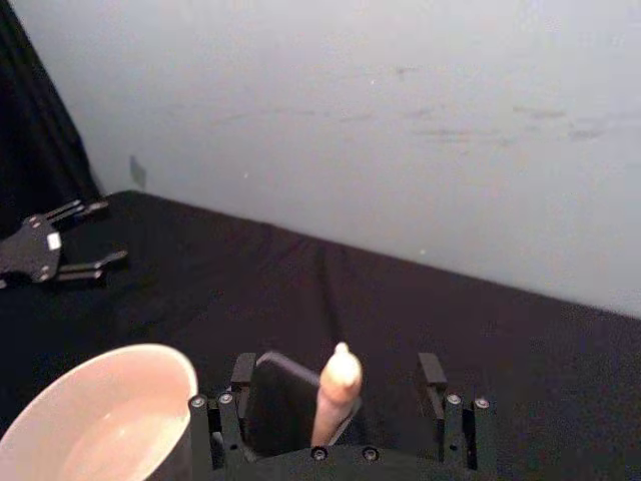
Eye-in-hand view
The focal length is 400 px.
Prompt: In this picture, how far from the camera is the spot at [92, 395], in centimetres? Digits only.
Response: 30.9

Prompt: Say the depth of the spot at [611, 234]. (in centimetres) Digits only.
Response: 33.7

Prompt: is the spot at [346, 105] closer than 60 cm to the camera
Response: Yes

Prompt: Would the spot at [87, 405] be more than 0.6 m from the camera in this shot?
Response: No

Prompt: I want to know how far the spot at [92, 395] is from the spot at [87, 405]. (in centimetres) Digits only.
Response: 0.8

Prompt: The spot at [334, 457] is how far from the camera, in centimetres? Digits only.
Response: 9.6

